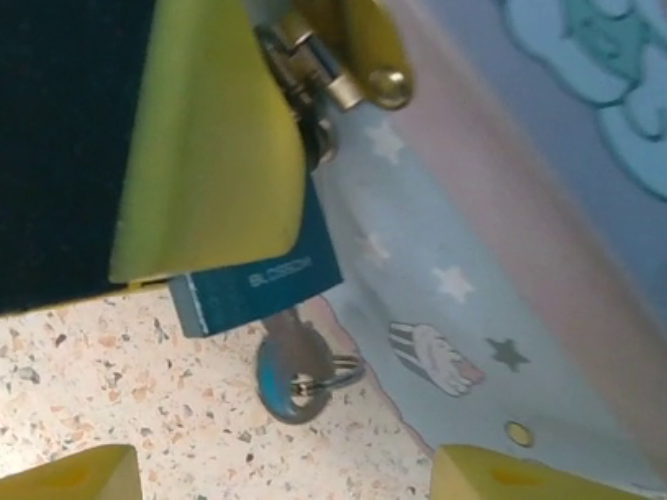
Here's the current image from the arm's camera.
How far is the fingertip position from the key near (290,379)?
~1.6 cm
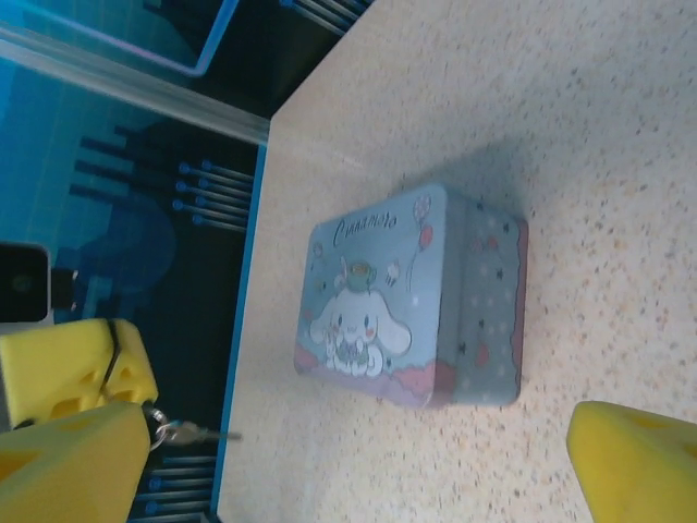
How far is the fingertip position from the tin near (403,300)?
~16.3 cm
